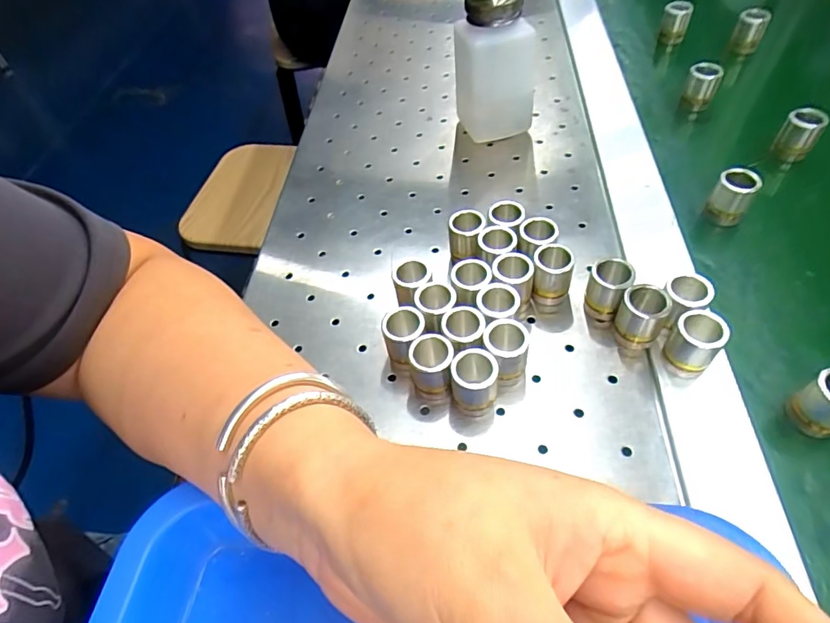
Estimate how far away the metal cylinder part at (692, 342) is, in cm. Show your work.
Edges: (716, 313), (673, 367)
Physical span ≈ 3.6 cm
Span in the image = √((716 − 673)² + (367 − 313)²) = 69 px
Focal length ≈ 490 px
Depth = focal length × physical span ÷ span in the image = 490 × 3.6 ÷ 69 = 25.6 cm
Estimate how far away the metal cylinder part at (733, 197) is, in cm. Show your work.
Edges: (748, 168), (714, 223)
Physical span ≈ 4.2 cm
Span in the image = √((748 − 714)² + (223 − 168)²) = 65 px
Depth = focal length × physical span ÷ span in the image = 490 × 4.2 ÷ 65 = 31.7 cm
